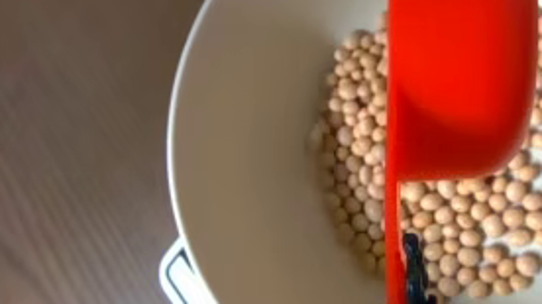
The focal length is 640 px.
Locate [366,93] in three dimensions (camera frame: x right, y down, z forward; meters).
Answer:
(0.037, -0.023, 0.244)

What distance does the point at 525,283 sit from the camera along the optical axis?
0.208m

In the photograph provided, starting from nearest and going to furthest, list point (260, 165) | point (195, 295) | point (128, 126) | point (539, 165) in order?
1. point (539, 165)
2. point (260, 165)
3. point (195, 295)
4. point (128, 126)

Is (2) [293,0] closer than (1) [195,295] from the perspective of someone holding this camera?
Yes

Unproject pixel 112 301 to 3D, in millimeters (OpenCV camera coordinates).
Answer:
(-79, 77, 352)

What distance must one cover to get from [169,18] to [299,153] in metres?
0.145

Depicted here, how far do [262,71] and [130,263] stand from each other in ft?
0.522

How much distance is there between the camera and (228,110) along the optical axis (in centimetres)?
22.9

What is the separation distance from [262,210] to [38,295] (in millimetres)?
197

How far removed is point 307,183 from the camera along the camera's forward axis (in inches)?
9.83

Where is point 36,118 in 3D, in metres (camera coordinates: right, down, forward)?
(-0.132, -0.019, 0.397)

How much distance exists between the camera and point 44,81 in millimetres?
398

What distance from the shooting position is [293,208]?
244 mm

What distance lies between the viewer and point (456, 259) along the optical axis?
0.223 metres

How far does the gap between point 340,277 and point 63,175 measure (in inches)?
7.96

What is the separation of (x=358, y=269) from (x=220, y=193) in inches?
2.36

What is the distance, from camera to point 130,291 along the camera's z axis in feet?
1.138

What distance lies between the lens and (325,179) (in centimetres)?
25.0

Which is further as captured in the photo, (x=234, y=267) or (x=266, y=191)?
(x=266, y=191)

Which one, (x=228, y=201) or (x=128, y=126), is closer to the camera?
(x=228, y=201)

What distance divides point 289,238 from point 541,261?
0.296ft

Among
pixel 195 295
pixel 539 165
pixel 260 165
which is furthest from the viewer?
pixel 195 295

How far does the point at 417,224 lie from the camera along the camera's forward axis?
23.1 centimetres
